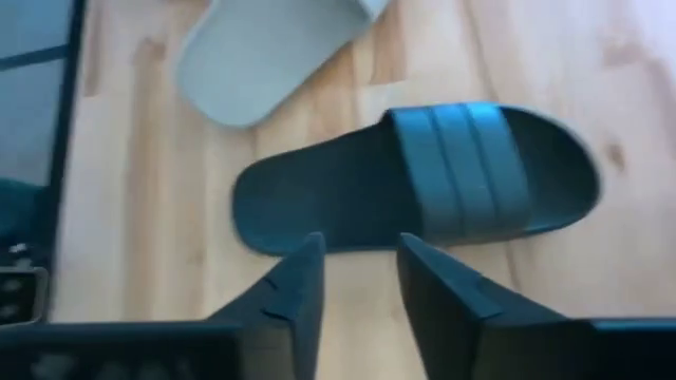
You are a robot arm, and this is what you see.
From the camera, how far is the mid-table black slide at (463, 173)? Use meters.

0.196 meters

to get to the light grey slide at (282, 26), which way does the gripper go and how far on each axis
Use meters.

0.054 meters to the left, then 0.082 meters up, then 0.206 meters forward

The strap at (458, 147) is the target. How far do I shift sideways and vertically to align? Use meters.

0.061 meters to the right, then 0.009 meters up

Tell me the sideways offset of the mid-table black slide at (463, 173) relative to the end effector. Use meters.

0.061 meters to the right

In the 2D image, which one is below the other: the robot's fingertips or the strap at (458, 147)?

the robot's fingertips

